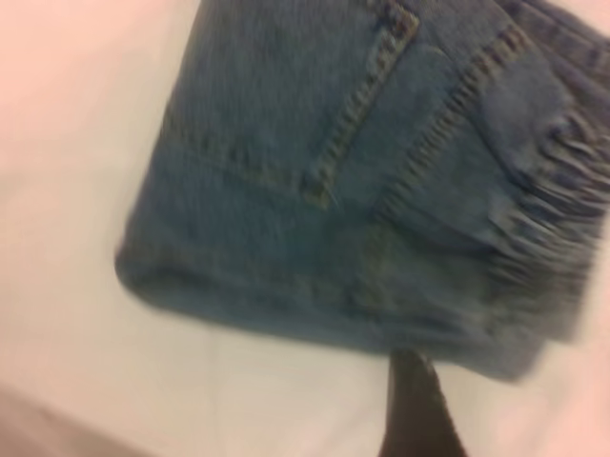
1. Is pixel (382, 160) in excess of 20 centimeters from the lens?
yep
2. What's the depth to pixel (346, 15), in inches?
12.4 inches
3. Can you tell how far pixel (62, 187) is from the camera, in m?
0.357 meters
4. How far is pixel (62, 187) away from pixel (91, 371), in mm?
120 millimeters
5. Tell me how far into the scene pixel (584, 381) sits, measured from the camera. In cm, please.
37.8 centimeters
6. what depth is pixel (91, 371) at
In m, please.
0.378 meters
